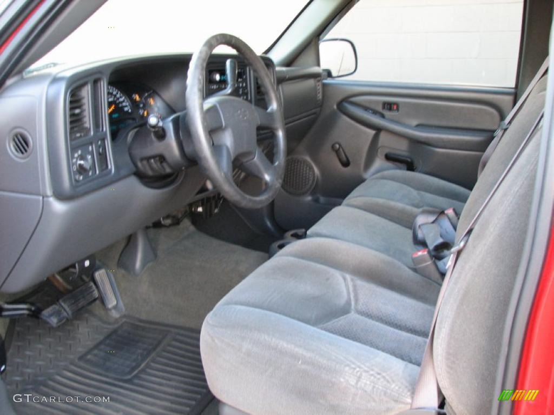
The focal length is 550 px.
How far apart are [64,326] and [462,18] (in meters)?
2.40

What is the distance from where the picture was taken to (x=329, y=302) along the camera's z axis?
1.31 metres

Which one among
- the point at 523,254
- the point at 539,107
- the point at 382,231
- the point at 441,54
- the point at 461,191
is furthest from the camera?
the point at 441,54

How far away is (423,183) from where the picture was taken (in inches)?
86.2

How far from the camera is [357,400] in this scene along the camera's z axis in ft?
3.20

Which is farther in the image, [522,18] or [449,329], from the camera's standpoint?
[522,18]

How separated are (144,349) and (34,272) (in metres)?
0.63

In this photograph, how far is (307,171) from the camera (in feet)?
8.86

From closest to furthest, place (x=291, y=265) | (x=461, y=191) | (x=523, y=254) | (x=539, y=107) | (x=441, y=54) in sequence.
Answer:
1. (x=523, y=254)
2. (x=539, y=107)
3. (x=291, y=265)
4. (x=461, y=191)
5. (x=441, y=54)

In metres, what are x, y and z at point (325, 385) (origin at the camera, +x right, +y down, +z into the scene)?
(0.09, 0.32, 1.01)

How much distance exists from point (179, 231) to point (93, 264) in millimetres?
621

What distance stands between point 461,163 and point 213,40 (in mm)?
1394

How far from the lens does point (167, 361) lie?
75.0 inches

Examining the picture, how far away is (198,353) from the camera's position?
1957 millimetres

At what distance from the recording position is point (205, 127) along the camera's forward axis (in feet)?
4.48

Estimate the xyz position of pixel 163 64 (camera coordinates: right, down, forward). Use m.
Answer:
(-0.35, -0.44, 1.70)

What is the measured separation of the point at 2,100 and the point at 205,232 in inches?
53.9

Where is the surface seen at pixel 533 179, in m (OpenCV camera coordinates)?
(0.37, -0.04, 0.80)

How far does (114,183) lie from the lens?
150cm

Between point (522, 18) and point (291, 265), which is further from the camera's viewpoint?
point (522, 18)

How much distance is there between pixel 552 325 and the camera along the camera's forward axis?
750mm

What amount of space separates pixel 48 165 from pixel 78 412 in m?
0.84

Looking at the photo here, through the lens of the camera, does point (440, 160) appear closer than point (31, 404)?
No
